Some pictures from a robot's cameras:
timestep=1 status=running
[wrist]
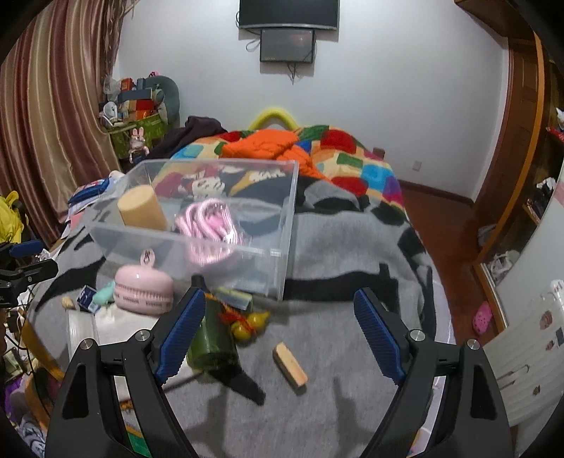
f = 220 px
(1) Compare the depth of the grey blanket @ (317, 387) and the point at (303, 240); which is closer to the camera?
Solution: the grey blanket @ (317, 387)
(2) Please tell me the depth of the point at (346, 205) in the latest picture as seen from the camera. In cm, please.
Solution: 50 centimetres
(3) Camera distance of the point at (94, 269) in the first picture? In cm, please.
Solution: 22 centimetres
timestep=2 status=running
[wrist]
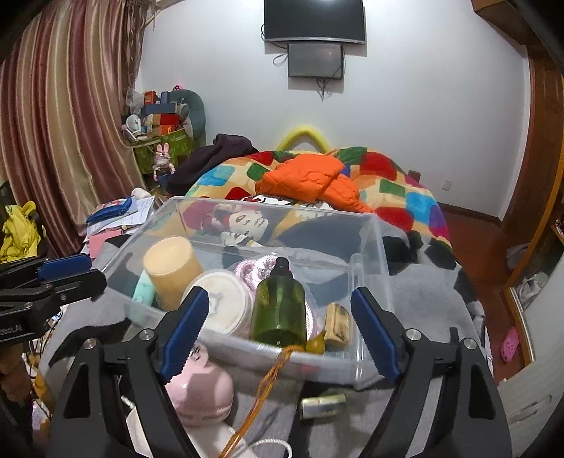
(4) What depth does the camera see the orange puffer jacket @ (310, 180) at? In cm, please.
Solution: 46 centimetres
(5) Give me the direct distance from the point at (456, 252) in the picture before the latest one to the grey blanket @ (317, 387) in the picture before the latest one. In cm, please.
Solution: 163 centimetres
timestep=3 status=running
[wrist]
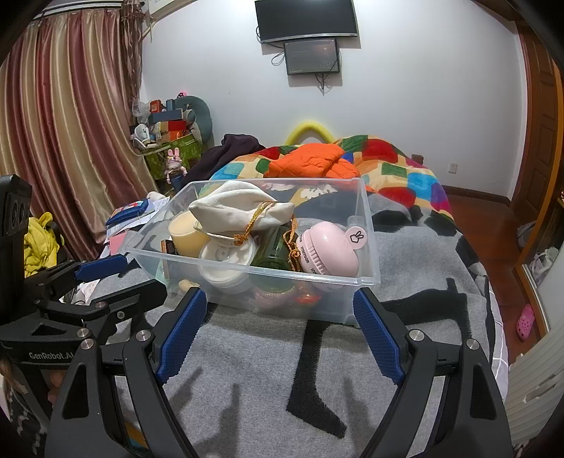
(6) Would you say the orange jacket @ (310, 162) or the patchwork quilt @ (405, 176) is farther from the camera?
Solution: the patchwork quilt
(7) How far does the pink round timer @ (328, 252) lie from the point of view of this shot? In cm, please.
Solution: 17 centimetres
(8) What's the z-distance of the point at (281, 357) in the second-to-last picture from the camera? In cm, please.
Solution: 11 centimetres
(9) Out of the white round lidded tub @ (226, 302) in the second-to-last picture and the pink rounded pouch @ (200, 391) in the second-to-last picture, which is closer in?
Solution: the pink rounded pouch
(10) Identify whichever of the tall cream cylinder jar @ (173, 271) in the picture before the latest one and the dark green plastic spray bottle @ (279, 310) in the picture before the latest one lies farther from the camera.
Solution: the tall cream cylinder jar
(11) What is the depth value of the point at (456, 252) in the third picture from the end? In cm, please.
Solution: 119 centimetres
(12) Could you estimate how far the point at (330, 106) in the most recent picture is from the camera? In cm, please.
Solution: 147 centimetres
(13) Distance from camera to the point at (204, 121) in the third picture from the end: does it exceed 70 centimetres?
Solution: yep
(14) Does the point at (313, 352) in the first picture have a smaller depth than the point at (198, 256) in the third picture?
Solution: yep
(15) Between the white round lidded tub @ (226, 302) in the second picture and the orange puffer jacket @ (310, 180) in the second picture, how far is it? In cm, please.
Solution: 35 centimetres
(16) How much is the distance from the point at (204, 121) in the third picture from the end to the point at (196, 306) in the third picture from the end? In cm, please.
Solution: 106 centimetres
